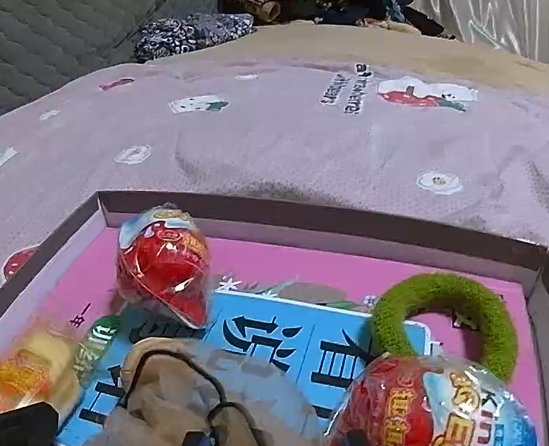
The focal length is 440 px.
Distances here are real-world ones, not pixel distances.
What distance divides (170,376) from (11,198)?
32.1 cm

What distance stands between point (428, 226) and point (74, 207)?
27.1cm

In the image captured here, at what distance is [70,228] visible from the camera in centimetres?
27.6

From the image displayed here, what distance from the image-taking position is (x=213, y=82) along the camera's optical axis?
62.1 centimetres

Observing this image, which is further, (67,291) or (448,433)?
(67,291)

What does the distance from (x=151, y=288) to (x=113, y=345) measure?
46 millimetres

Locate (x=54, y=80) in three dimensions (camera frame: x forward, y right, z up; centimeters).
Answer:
(82.3, -46.1, 33.2)

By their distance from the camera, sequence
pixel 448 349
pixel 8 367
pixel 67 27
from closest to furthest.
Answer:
pixel 8 367, pixel 448 349, pixel 67 27

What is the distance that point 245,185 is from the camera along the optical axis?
32.4cm

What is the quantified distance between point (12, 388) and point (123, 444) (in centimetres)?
7.8

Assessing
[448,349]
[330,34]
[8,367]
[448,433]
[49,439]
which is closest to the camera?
[448,433]

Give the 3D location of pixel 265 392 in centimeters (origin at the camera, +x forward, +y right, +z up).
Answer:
(13.3, -0.3, -5.4)

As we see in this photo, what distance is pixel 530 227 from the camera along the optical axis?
0.908ft

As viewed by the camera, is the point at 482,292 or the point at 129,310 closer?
the point at 482,292

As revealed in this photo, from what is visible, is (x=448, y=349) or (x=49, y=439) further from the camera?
(x=448, y=349)

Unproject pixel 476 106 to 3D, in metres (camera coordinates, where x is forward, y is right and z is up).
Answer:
(0.533, 0.265, 0.170)

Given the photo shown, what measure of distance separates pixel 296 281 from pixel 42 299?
160 millimetres

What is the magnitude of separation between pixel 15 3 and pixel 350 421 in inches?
37.72

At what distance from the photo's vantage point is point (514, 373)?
181mm

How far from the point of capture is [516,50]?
1925mm

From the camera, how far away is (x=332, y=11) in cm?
155.0

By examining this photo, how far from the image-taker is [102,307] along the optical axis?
24.0 cm

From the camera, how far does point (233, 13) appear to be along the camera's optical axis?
5.023 ft
